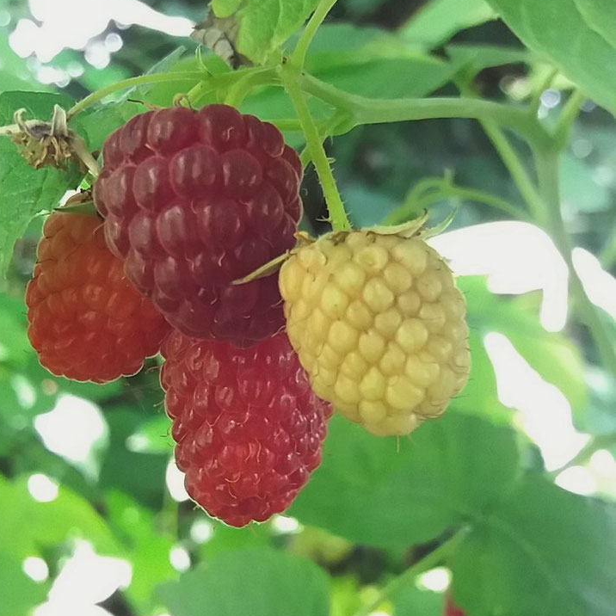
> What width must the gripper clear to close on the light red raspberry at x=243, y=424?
About 1.7 cm
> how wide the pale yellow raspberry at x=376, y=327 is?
About 2.0 cm
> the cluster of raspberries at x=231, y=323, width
About 4.1 cm
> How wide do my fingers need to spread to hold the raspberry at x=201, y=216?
About 1.9 cm
